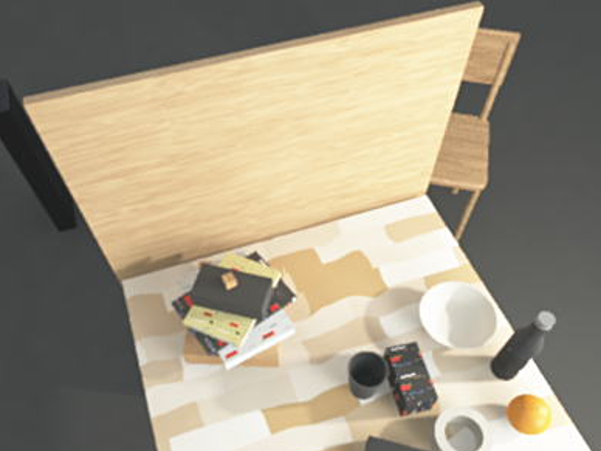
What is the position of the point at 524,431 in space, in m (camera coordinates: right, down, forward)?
(0.443, 0.406, 0.984)

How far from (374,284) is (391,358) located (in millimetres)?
239

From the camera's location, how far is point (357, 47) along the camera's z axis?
1005 mm

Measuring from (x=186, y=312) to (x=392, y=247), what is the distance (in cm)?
54.2

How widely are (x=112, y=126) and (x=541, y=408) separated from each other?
0.967 m

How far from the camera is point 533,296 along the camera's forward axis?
2286 mm

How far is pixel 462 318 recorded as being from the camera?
3.886 feet

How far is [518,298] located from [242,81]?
1791 millimetres

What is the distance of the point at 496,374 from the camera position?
3.584 feet

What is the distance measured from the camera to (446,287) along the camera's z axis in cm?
119.4

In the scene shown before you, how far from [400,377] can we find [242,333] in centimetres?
33.5

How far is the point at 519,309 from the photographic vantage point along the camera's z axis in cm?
224.6

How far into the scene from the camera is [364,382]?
1086 millimetres

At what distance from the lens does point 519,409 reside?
0.988 meters

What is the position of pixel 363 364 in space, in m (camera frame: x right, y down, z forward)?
(0.134, 0.295, 1.065)

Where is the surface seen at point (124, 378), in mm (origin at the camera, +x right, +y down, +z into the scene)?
(-711, 622, 2032)

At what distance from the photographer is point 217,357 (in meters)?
1.078
